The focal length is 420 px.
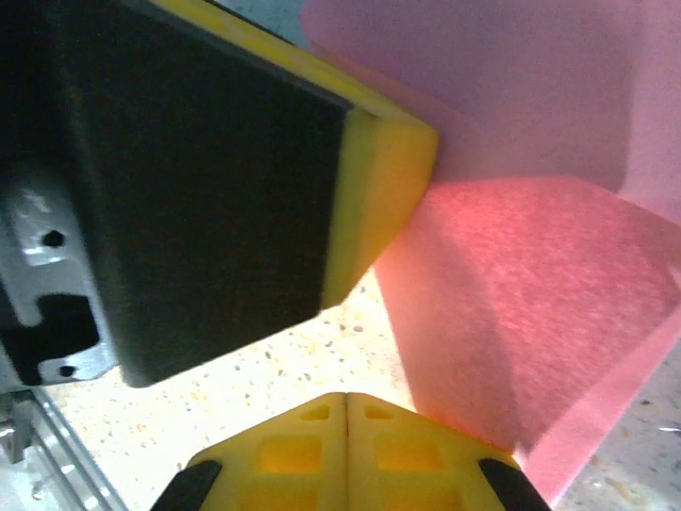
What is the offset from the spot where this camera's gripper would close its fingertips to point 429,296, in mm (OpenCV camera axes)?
(19, -26, 4)

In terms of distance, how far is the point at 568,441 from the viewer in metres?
0.082

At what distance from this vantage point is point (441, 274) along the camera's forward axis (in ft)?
0.308

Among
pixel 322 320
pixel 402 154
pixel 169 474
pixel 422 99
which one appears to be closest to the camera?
pixel 402 154

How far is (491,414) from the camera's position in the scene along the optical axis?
91 millimetres

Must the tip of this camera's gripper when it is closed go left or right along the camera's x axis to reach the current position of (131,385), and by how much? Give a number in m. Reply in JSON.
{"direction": "left", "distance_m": 0.036}

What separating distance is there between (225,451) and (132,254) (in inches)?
1.38

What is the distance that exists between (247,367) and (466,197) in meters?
0.092

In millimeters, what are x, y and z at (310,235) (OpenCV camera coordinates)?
(-5, -4, 61)

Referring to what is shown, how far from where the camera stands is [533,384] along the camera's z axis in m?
0.084

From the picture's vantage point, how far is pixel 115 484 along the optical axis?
220 millimetres

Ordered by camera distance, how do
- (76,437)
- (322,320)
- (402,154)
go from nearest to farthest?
(402,154)
(322,320)
(76,437)

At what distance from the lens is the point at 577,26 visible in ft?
0.236

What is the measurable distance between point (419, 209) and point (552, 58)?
3.8cm

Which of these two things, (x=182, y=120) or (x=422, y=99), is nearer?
(x=182, y=120)

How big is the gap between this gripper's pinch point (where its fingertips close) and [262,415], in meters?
0.056

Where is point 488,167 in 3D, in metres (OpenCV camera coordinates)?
(0.030, -0.019, 0.084)

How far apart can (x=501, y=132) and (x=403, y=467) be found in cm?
6.6

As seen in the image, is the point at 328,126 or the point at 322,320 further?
the point at 322,320

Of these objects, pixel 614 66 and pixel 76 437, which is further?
pixel 76 437

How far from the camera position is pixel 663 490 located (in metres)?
0.075

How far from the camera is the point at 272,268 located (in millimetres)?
63

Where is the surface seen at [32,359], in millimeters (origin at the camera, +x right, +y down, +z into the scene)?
(-49, 16, 65)

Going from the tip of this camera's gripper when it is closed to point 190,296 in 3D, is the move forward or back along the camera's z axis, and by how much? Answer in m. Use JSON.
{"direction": "back", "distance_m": 0.033}

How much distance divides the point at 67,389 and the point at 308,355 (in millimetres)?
197

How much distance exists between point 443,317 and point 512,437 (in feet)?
0.094

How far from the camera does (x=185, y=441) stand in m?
0.171
